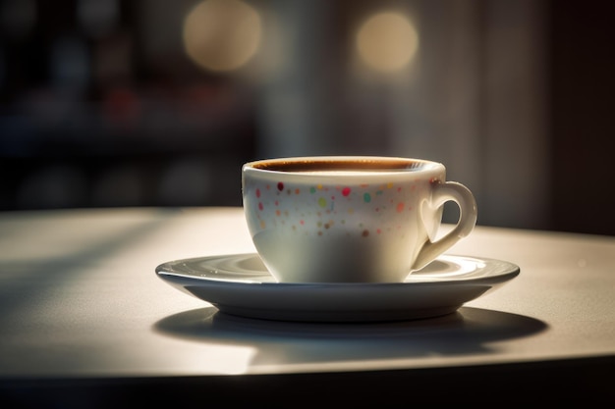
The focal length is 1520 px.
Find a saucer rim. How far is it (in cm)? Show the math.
Position in the image: (488, 279)
Edges: (155, 270), (518, 273)
Span in pixels = √((518 − 155)² + (273 − 270)²) = 363 px
Physical span ≈ 14.7 cm
Depth = focal length × physical span / span in pixels = 1520 × 14.7 / 363 = 61.6 cm
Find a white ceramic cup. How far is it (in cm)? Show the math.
Position in the image: (350, 217)
Edges: (246, 217), (475, 217)
Span in pixels = 475 − 246 = 229 px
Physical span ≈ 9.6 cm
Depth = focal length × physical span / span in pixels = 1520 × 9.6 / 229 = 63.7 cm
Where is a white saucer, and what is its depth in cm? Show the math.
Position in the image: (336, 300)
Edges: (159, 277), (513, 277)
Span in pixels = 513 − 159 = 354 px
Physical span ≈ 13.7 cm
Depth = focal length × physical span / span in pixels = 1520 × 13.7 / 354 = 58.8 cm
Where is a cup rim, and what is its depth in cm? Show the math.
Position in the image: (338, 165)
Edges: (242, 167), (444, 167)
Span in pixels = 444 − 242 = 202 px
Physical span ≈ 9.1 cm
Depth = focal length × physical span / span in pixels = 1520 × 9.1 / 202 = 68.5 cm
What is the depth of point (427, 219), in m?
0.648
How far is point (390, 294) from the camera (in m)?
0.579
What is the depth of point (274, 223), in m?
0.640
